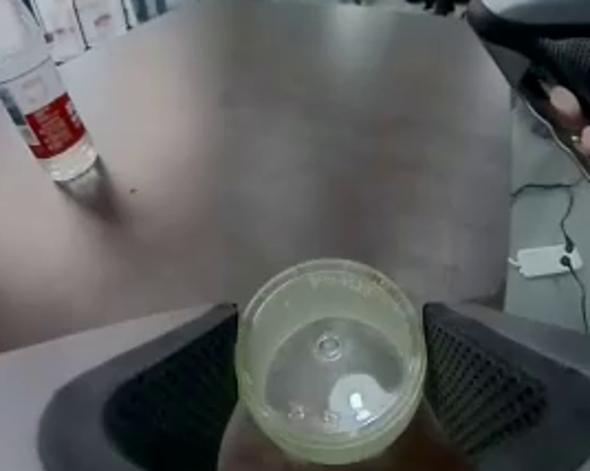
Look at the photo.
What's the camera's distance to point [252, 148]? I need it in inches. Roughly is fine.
13in.
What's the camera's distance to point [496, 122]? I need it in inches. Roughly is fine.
12in.
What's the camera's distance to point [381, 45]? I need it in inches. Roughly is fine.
18in.
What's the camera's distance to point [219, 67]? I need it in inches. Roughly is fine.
18in.
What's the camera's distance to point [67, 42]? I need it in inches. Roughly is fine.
82in.
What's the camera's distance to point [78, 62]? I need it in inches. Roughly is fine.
21in.
